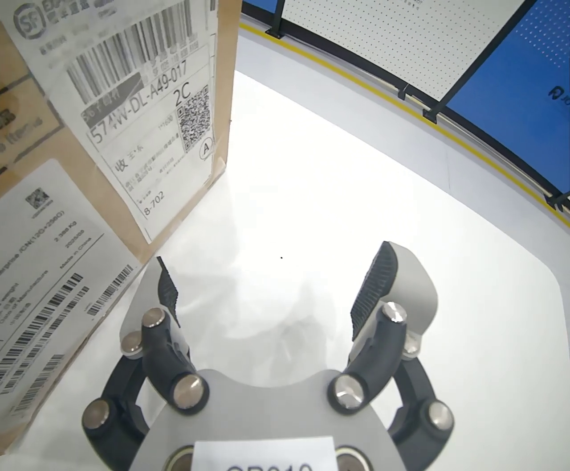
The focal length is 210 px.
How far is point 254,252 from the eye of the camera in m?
0.177

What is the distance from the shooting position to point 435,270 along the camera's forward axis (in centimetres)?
21.1

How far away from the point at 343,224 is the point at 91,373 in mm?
214

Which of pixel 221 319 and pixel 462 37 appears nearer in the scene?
pixel 221 319

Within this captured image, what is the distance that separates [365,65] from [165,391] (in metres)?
2.290

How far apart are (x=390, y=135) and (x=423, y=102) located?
0.706 m

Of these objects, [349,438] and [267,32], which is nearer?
[349,438]

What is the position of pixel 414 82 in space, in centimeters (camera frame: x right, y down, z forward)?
(109.8, -122.8, 164.9)

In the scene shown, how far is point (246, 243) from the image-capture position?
0.588ft

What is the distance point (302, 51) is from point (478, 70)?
133.5 centimetres

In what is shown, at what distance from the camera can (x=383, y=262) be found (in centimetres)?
9.2

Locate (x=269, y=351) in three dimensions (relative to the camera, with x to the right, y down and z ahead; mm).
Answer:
(-7, 81, 149)

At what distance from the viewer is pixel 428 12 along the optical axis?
1287 millimetres

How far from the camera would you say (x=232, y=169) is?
20.8 centimetres

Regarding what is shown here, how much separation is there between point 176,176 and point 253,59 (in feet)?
5.887

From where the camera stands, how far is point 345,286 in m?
0.182

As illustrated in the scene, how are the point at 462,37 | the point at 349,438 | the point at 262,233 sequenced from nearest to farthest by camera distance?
1. the point at 349,438
2. the point at 262,233
3. the point at 462,37

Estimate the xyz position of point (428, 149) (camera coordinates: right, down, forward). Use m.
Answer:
(1.056, -0.596, 1.473)

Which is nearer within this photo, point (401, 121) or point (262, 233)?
point (262, 233)

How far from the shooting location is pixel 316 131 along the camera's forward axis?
0.868 feet

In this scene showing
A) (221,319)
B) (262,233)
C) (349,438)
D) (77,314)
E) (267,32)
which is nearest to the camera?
(349,438)

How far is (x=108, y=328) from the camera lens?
0.132 metres

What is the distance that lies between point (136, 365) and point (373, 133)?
164.0 cm
